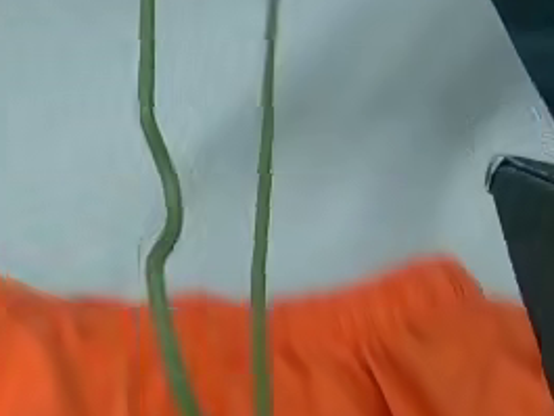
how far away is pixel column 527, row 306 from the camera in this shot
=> 107 mm.
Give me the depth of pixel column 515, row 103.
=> 489 mm.
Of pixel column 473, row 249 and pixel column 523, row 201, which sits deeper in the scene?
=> Pixel column 473, row 249.
